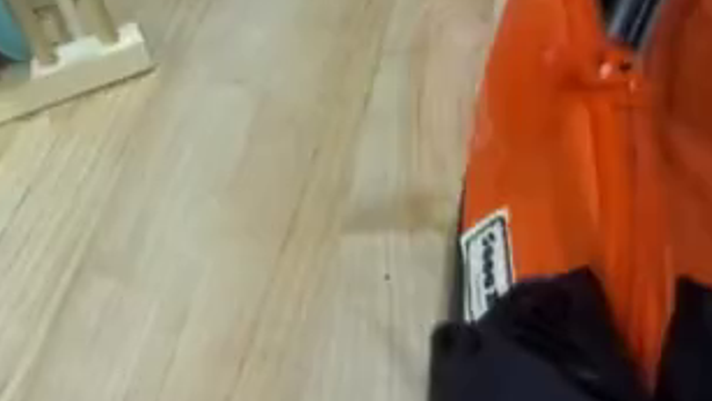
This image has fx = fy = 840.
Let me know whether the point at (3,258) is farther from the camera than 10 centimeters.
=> yes
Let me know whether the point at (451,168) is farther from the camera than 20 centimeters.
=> yes
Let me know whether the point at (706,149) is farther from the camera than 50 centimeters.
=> no
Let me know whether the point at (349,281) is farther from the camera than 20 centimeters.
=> yes
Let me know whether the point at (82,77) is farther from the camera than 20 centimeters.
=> yes
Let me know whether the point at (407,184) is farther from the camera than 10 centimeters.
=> yes
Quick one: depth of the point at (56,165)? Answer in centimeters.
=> about 34.1 centimeters
